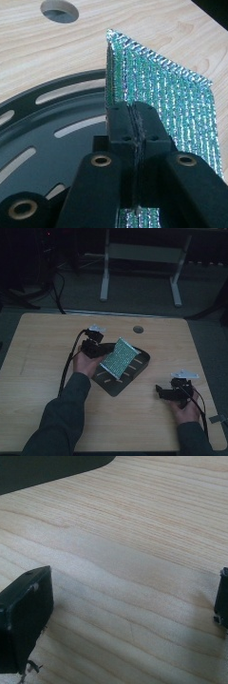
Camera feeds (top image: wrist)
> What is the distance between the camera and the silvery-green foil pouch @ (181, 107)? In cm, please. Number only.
16.2
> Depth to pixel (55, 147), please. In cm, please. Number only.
21.1
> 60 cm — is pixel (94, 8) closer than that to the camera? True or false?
true
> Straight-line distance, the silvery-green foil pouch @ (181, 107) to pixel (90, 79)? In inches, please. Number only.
3.8
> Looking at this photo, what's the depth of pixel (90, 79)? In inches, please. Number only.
8.9
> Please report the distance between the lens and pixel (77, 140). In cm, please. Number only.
22.1
